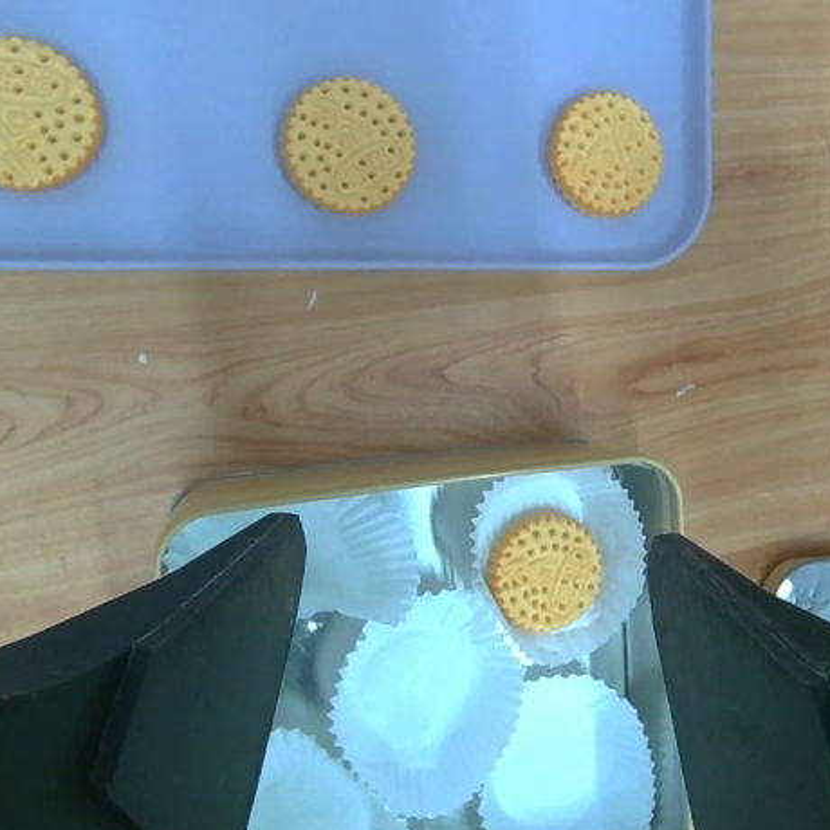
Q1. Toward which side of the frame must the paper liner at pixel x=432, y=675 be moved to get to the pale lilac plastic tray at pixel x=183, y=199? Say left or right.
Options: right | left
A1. left

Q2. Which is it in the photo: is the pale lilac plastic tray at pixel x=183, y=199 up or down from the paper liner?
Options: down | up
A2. up

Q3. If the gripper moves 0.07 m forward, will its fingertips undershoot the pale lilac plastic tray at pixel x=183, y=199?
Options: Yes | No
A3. Yes

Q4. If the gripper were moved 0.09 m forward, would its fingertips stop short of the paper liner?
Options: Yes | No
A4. No

